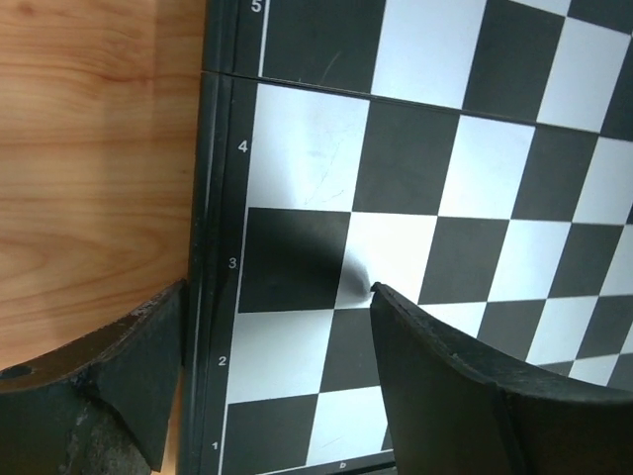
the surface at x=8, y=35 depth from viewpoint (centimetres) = 10.7
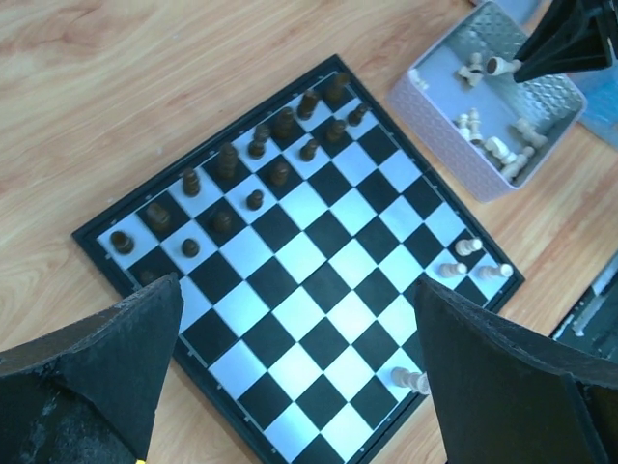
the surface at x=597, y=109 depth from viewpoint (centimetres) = 51.6
